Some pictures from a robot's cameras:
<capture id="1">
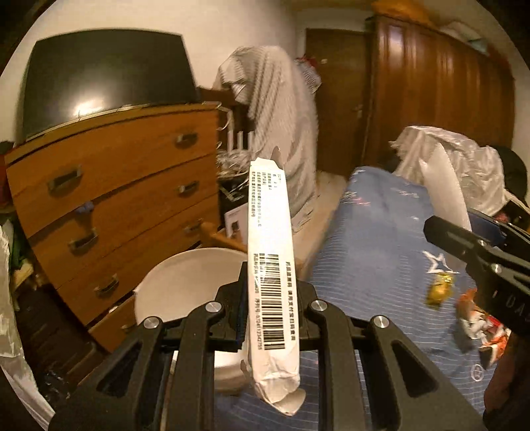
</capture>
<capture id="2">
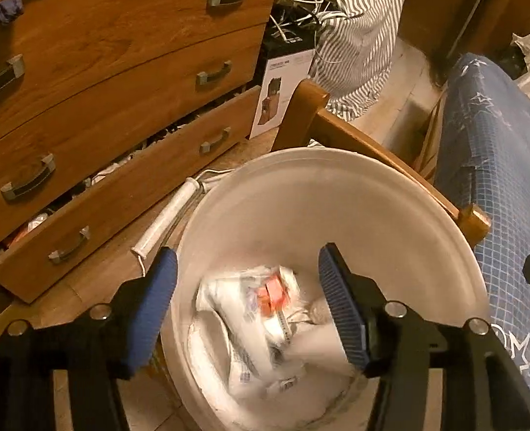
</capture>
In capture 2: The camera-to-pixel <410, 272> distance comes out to 0.254 meters.
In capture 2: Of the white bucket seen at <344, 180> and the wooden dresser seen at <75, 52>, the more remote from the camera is the wooden dresser.
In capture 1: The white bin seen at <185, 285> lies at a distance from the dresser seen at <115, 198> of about 0.324 meters.
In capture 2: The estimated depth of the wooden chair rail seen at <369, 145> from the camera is 0.265 meters.
